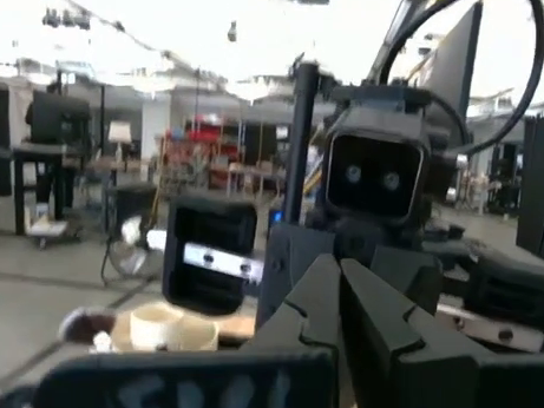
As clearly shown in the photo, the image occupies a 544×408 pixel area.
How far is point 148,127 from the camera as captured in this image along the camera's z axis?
5106mm

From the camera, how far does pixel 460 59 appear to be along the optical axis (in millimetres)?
765

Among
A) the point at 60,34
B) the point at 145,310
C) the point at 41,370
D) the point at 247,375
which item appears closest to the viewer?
the point at 247,375

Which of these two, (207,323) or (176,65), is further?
(176,65)

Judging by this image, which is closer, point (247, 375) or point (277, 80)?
point (247, 375)

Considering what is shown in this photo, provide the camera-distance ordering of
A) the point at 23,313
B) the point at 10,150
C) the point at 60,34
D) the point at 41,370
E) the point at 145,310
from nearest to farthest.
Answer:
the point at 145,310, the point at 41,370, the point at 23,313, the point at 10,150, the point at 60,34

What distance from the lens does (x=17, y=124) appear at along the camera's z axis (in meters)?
5.100

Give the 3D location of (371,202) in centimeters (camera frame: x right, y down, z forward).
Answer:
(4.9, -0.1, 18.4)

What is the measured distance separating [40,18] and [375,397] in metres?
6.074

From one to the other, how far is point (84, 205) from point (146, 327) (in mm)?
4309

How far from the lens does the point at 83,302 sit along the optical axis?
2.737 metres

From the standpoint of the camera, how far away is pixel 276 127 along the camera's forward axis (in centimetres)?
509.2

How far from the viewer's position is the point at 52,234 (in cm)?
380.1

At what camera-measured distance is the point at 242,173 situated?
515.6 centimetres

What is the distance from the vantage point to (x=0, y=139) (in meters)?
5.068

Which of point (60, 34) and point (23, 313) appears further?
point (60, 34)

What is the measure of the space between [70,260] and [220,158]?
7.346ft

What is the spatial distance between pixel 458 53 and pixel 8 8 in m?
5.756

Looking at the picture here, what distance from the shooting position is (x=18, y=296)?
2762mm

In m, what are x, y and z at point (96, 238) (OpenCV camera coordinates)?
(-1.786, 0.358, 4.075)

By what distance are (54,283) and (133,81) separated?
9.753 ft

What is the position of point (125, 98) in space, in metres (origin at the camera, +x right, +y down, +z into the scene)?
(-1.851, -1.347, 5.063)

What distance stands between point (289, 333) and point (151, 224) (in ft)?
11.005
